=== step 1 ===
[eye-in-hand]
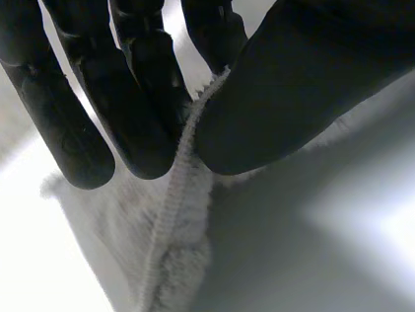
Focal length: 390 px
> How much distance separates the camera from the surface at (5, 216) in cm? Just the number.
45.9
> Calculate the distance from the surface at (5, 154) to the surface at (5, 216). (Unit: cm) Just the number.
18.8
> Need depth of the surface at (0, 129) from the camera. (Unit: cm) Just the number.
60.1
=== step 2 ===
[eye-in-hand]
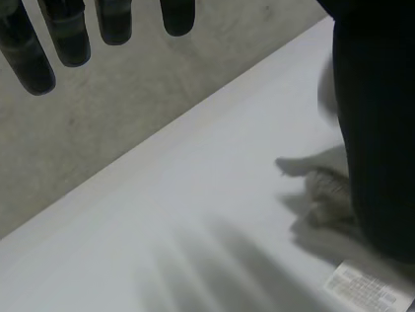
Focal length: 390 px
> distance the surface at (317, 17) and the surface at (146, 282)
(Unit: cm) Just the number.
67.1
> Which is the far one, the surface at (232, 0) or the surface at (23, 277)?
surface at (232, 0)
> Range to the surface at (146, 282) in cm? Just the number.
30.8
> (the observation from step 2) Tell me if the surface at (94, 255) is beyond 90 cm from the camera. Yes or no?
No
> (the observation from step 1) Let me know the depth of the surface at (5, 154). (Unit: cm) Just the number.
61.2
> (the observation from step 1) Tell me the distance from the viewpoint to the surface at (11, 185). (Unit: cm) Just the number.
54.7
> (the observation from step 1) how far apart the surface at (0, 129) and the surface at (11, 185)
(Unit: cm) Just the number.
10.9
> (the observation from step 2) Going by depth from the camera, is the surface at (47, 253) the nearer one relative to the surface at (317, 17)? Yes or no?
Yes
